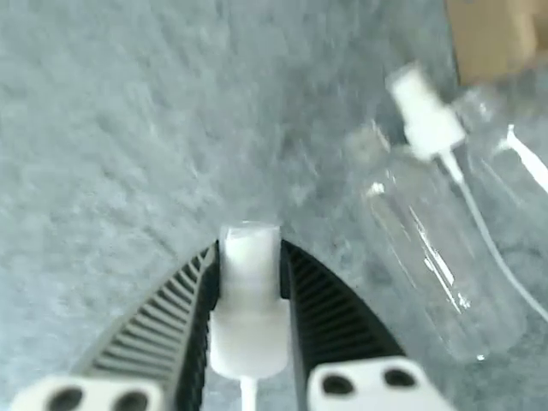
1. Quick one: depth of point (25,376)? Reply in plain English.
It's roughly 20.5 cm from the lens.
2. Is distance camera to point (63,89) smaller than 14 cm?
no
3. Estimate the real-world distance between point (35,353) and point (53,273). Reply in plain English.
Estimated: 4.5 cm.
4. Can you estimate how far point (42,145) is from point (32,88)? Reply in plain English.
The distance is about 2.8 cm.
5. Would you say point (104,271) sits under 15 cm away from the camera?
no
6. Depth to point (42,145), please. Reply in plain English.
I'd estimate 19.1 cm.
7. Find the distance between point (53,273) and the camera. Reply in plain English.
I'd say 19.7 cm.
